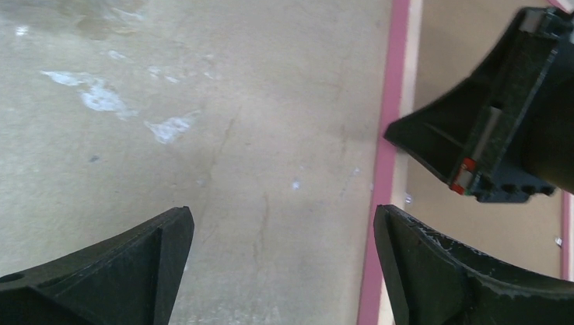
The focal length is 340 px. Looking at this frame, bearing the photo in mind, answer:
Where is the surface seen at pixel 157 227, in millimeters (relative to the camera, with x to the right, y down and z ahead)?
(-44, 22, 117)

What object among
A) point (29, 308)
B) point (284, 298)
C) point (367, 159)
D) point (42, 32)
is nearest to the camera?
point (29, 308)

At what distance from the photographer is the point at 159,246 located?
11.7 cm

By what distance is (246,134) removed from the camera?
0.691 ft

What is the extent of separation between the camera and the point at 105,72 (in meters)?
0.173

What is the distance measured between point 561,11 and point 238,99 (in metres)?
0.172

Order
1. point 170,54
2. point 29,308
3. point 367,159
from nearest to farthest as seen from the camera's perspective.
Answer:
point 29,308 < point 170,54 < point 367,159

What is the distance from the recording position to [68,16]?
6.54 inches

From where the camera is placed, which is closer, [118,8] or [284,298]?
[118,8]

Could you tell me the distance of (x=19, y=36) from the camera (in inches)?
6.16

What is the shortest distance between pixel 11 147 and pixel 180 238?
0.298 feet

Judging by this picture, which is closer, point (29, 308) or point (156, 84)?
point (29, 308)

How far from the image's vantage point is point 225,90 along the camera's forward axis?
0.672 ft

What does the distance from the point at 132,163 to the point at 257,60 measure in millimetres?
99

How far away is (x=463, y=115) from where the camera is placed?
0.657ft

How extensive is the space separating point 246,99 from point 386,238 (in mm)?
122

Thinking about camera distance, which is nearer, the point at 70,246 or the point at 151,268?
the point at 151,268

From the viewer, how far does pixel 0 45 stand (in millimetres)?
153

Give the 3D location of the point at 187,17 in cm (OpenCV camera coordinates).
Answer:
(-5.8, -8.5, 19.6)

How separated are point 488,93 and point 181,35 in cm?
18.0

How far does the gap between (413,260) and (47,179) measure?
0.536 feet

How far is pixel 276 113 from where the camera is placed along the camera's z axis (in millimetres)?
222

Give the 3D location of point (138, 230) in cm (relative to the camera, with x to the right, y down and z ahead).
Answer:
(-4.9, 2.3, 11.4)
